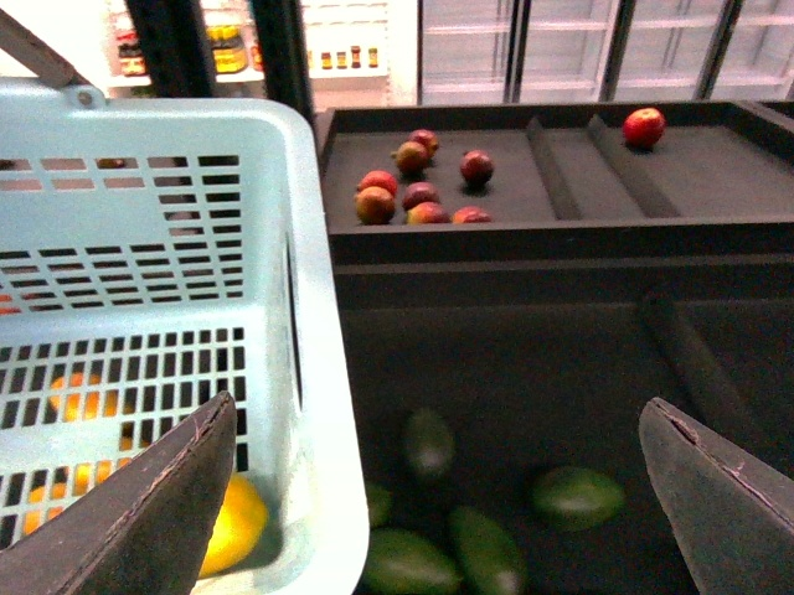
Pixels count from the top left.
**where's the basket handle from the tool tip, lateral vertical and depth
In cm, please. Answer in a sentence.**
Move 19.5 cm left, 5.7 cm up and 20.1 cm forward.

